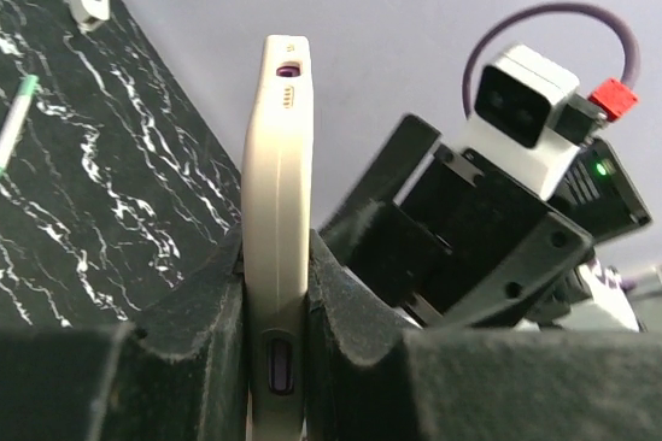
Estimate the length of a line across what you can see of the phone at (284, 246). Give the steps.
True size ≈ 1.2 cm
Opposite edges: (243, 245), (309, 247)
Size in pixels = sqrt((309 - 243)^2 + (247 - 245)^2) = 66 px
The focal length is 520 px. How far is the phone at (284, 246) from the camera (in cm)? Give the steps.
Depth = focal length * true size / size in pixels = 520 * 1.2 / 66 = 9.5 cm
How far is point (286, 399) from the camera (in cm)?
10.3
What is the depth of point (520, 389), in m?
0.032
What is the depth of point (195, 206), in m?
0.649
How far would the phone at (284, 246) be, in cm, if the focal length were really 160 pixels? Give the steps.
Depth = focal length * true size / size in pixels = 160 * 1.2 / 66 = 2.9 cm
